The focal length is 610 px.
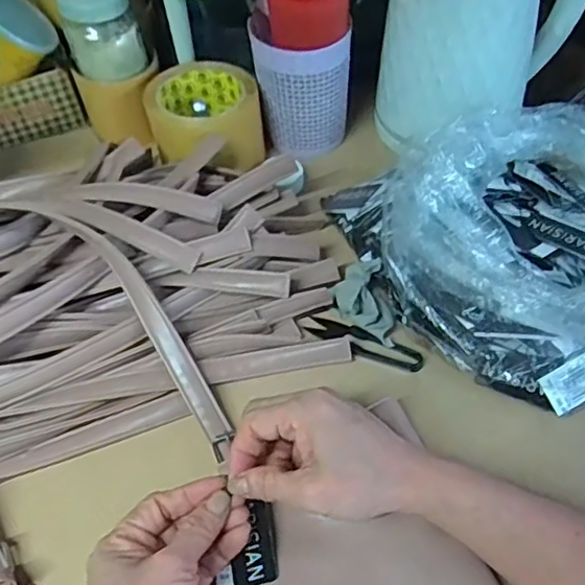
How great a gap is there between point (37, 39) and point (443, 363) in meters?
0.48

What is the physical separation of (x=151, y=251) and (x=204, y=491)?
0.638 ft

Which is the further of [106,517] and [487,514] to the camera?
[106,517]

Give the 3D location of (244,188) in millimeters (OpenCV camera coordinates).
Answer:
(-39, -89, 553)

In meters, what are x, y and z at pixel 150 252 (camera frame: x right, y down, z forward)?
(-0.105, -0.029, 0.487)

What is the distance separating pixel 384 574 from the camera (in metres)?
0.35

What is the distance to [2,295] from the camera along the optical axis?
18.50 inches

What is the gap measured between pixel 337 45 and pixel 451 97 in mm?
113

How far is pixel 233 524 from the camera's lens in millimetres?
372

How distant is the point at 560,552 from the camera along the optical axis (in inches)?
12.47

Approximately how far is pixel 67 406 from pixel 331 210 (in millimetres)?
283

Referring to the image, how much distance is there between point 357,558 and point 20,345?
28.7cm

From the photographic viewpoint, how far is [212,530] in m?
0.36

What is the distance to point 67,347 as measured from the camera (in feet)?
1.58

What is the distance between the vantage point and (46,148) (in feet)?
2.22

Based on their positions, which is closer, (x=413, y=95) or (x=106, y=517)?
(x=106, y=517)

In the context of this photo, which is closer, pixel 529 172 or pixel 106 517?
pixel 106 517

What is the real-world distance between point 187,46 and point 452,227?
1.099 feet

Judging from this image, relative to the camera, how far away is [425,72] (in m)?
0.56

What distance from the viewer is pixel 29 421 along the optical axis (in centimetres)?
45.0

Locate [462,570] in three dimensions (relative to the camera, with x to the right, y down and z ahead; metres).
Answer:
(0.102, 0.168, 0.348)

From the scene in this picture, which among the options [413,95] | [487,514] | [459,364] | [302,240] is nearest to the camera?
[487,514]

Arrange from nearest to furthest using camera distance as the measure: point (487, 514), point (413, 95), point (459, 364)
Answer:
point (487, 514)
point (459, 364)
point (413, 95)
